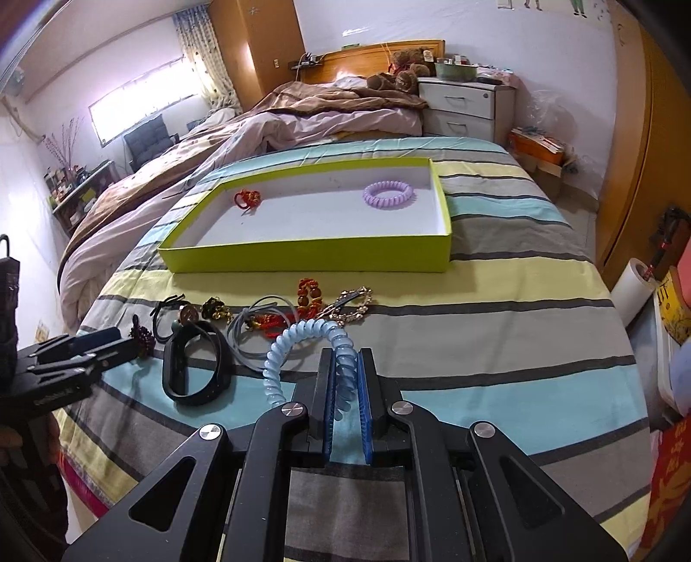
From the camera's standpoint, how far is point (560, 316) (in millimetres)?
140

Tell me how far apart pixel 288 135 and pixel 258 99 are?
1.704m

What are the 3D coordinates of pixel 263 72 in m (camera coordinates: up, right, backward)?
(1.930, -0.708, -1.694)

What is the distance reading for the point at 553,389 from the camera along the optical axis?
0.111m

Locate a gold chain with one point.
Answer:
(349, 303)

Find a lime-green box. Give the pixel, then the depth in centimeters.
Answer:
(301, 259), 20.0 centimeters

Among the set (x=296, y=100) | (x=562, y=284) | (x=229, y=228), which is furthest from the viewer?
(x=296, y=100)

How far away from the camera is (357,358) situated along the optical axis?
0.381 feet

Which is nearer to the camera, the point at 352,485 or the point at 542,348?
the point at 352,485

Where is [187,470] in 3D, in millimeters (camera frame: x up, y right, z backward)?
(-49, -43, -51)

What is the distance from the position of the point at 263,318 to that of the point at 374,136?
110.2 centimetres

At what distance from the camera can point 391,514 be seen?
8.9 centimetres

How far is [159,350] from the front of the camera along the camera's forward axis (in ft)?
0.594

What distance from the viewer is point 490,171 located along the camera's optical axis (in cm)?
28.7

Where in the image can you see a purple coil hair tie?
(389,193)

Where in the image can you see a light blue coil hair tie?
(301, 345)

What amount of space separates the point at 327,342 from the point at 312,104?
116.3 cm

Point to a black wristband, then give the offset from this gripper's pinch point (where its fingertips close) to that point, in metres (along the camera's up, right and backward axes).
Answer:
(194, 367), offset (-0.019, -0.110, -0.037)

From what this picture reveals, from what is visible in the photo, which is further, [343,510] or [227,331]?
[227,331]

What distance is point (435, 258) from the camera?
6.99 inches

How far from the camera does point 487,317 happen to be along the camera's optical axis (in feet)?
0.507

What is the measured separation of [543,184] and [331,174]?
1358 millimetres

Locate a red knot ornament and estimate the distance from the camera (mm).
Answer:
(246, 199), 298 mm
